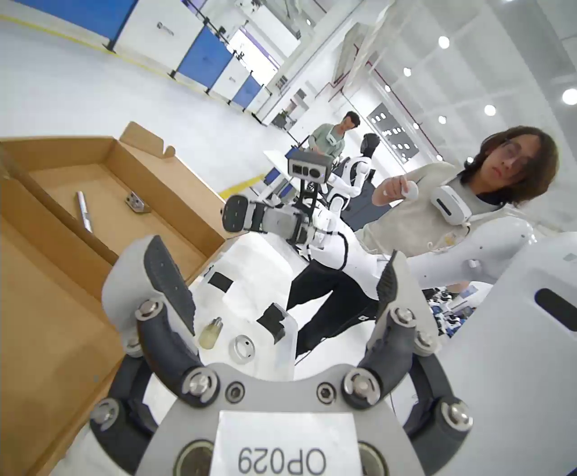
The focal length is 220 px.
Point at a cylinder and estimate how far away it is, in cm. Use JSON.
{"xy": [212, 332], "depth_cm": 35.7}
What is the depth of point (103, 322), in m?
0.268
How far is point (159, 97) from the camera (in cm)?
257.3
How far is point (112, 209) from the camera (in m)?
0.392
